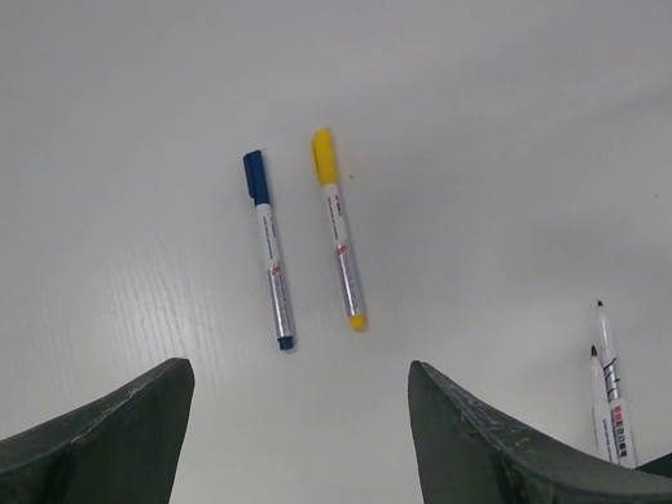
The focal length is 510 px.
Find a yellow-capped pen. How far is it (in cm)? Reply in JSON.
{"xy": [321, 144], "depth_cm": 34.8}
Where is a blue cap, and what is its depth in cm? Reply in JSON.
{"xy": [255, 165], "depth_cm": 34.7}
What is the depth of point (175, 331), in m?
0.335
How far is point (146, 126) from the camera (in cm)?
36.8
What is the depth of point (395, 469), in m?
0.310
